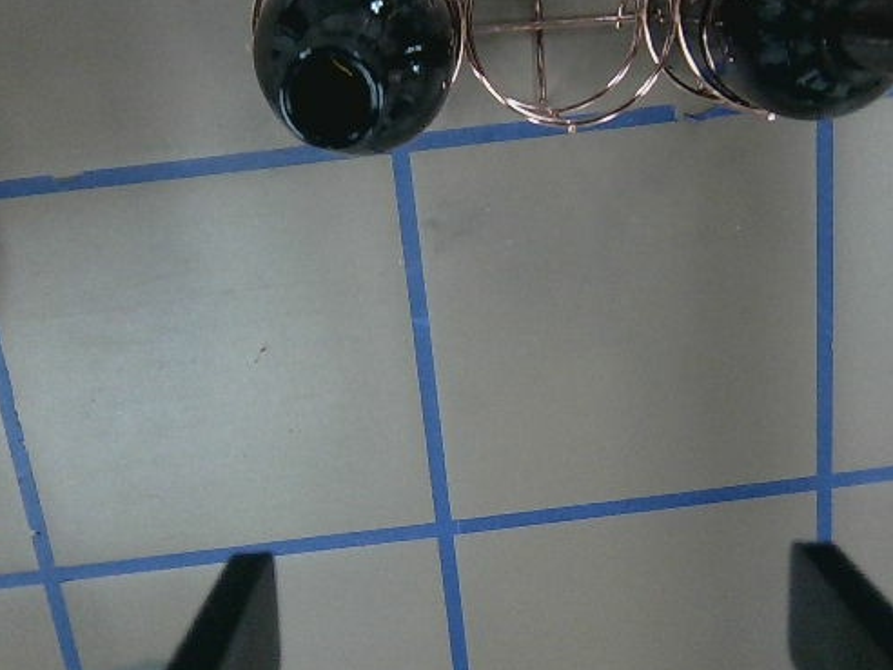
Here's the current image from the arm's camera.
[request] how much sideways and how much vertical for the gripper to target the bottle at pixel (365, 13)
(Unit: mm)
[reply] Move 44mm left and 125mm up.
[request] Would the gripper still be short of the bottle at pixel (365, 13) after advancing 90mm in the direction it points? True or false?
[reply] True.
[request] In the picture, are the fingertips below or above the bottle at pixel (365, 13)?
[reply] The fingertips appear below the bottle at pixel (365, 13) in the picture.
